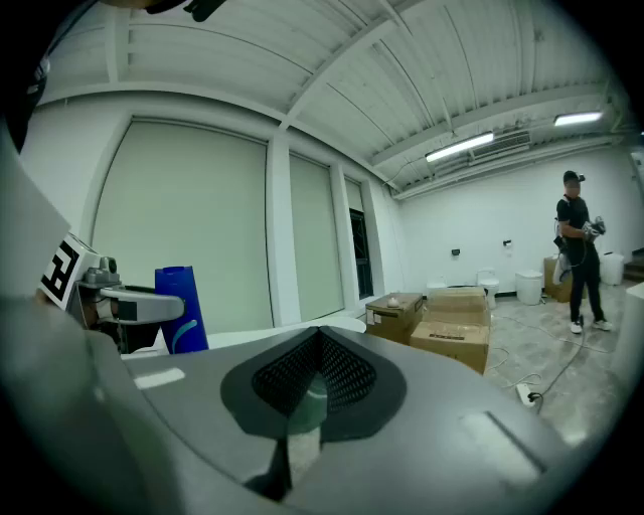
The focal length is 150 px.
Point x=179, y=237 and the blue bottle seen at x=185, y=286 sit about 1.24 m from each other.
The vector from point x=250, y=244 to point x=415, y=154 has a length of 2.94 m.
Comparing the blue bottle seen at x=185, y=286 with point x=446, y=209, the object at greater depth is point x=446, y=209.
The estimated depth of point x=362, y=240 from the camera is 2.62 m.
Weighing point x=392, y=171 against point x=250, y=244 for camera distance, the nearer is point x=250, y=244.
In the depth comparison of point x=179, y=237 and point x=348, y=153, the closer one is point x=179, y=237.
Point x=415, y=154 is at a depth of 2.15 m.
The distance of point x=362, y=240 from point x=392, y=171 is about 1.59 m.
